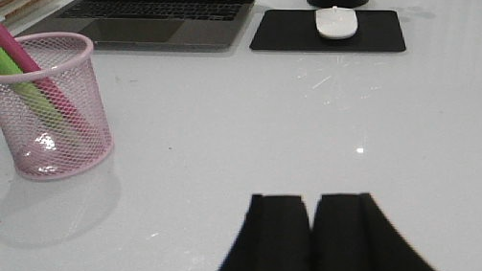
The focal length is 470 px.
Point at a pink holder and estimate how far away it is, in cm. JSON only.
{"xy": [50, 112], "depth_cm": 37.2}
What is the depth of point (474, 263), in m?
0.32
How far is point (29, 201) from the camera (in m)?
0.38
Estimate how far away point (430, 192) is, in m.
0.38
